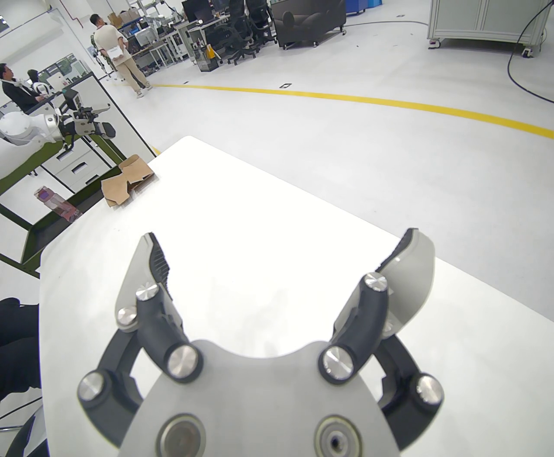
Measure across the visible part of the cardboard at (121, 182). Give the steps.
Physical size ≈ 15.2 cm
Endpoints: (105, 198), (144, 161)
Apparent size = √((144 - 105)² + (198 - 161)²) = 54 px
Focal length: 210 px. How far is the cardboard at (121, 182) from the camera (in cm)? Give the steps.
Depth = focal length × physical size / apparent size = 210 × 15.2 / 54 = 59.1 cm
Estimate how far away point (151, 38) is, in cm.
343.3
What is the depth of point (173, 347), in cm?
6.3
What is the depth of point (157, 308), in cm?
7.5
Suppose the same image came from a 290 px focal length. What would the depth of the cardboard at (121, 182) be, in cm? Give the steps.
Depth = focal length × physical size / apparent size = 290 × 15.2 / 54 = 81.6 cm
